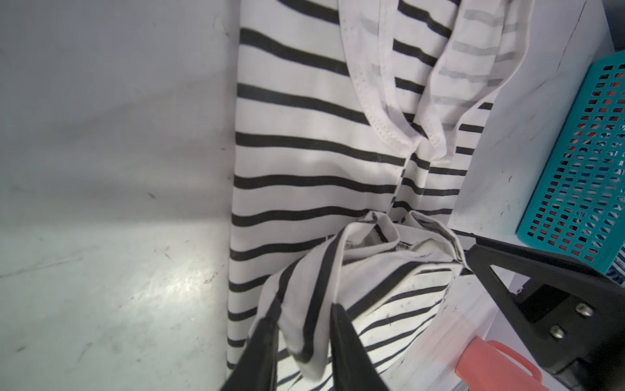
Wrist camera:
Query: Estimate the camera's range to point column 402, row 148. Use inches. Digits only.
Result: 5.4
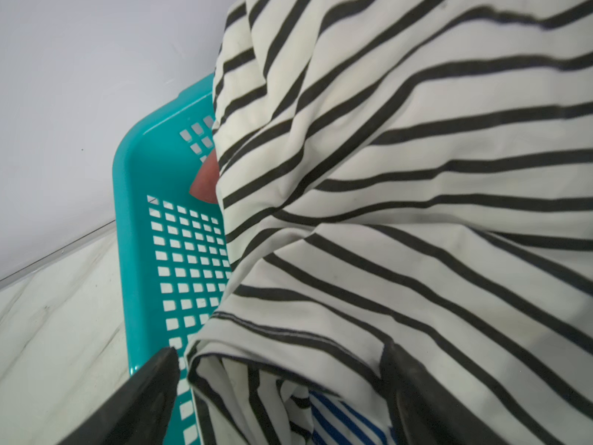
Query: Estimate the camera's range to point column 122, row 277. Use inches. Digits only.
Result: 5.4
